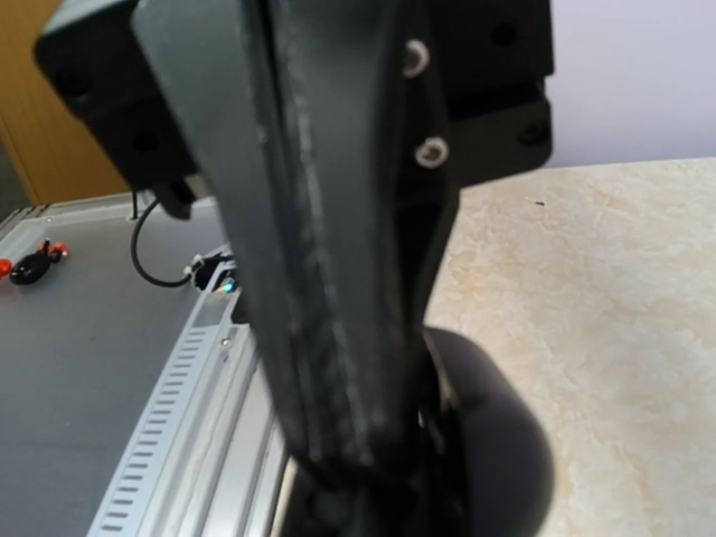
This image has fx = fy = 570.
Quick one: depth of point (358,162)? Tell me briefly. -> Somewhere near 6.9 cm.
What is the true 3D distance from point (237,67) to point (263,191)? Answer in a sentence. -> It's about 2.0 cm.
In the actual world, point (691,496) is how far from point (121,250)? Tell me briefly. -> Straight line: 65.4 cm.
